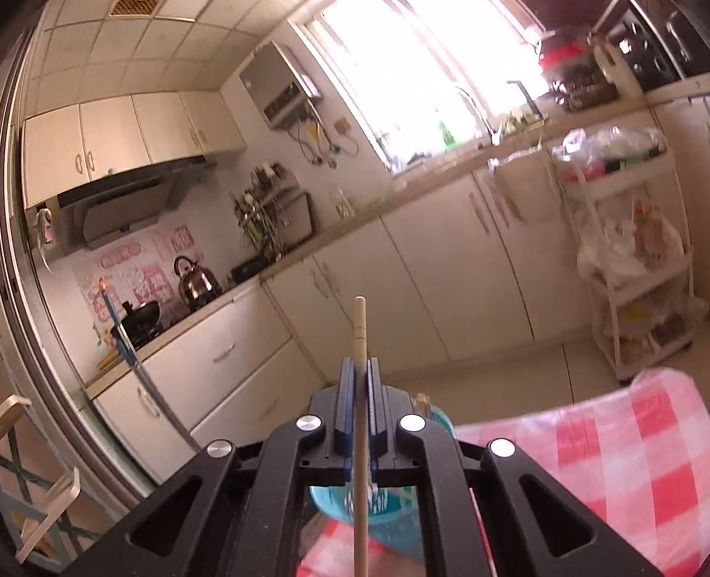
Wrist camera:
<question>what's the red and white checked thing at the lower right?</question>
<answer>It's a checked cloth, like a tablecloth.</answer>
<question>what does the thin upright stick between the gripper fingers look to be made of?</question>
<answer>It looks like it's made of wood or bamboo.</answer>
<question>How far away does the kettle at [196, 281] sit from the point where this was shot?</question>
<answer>1.39 m</answer>
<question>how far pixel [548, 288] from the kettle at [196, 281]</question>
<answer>1.63 m</answer>
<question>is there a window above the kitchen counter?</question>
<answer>Yes, there's a bright window above the counter.</answer>
